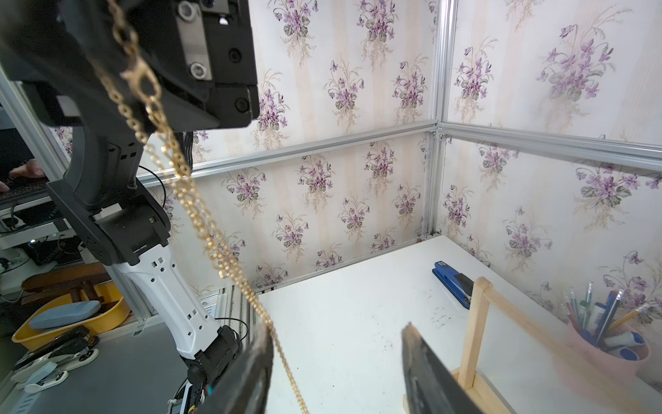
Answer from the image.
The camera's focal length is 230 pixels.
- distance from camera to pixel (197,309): 16.9 inches.
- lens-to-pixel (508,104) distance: 22.9 inches.
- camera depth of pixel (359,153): 29.9 inches.
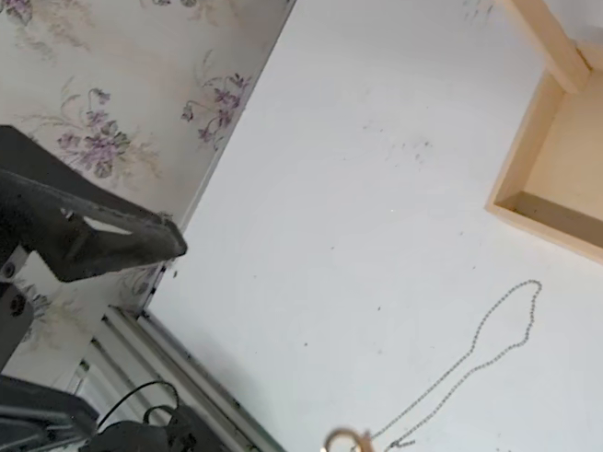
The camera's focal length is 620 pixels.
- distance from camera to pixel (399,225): 23.3 inches.
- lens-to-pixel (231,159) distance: 30.9 inches.
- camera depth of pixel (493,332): 19.7 inches.
